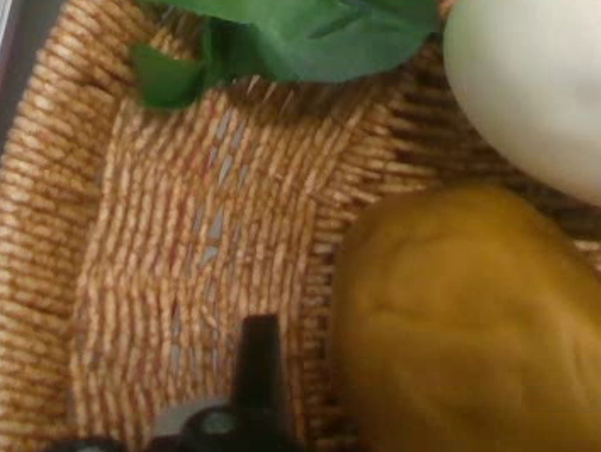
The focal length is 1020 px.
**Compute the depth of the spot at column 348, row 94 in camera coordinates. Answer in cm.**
24.4 cm.

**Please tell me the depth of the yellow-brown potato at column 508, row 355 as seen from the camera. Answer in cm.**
17.5 cm.

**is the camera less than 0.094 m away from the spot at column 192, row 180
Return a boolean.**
False

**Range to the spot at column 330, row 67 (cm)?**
21.1 cm.

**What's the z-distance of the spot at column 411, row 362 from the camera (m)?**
0.185 m.

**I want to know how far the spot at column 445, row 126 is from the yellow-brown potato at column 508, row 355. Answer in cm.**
8.2 cm.

